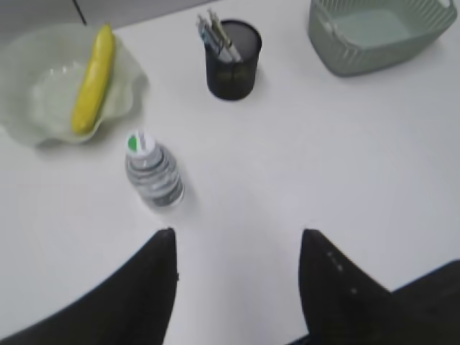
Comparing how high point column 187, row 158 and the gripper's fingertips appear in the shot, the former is higher.
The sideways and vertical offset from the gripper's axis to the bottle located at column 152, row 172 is 9 cm left and 7 cm down.
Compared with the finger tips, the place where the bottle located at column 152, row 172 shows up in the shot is higher.
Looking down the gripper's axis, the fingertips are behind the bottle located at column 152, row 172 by 24 cm.
